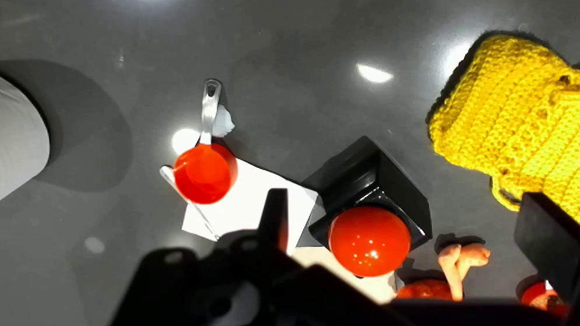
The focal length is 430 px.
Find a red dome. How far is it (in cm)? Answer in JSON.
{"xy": [369, 232], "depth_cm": 43.3}
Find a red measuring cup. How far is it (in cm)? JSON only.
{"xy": [206, 168], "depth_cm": 52.4}
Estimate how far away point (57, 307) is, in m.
0.73
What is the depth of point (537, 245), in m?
0.15
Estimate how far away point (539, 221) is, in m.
0.15
